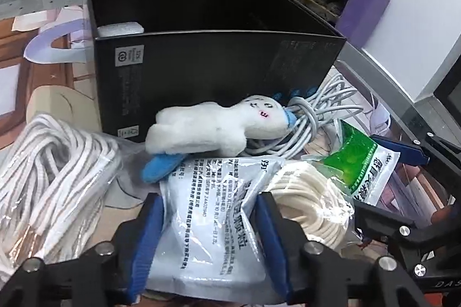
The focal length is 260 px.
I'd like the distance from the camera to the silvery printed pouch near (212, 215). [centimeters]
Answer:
11.2 cm
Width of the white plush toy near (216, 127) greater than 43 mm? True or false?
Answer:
False
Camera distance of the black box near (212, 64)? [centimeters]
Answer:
13.0 cm
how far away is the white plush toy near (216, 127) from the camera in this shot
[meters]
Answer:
0.122 m
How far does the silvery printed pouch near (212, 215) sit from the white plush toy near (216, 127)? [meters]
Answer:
0.041 m
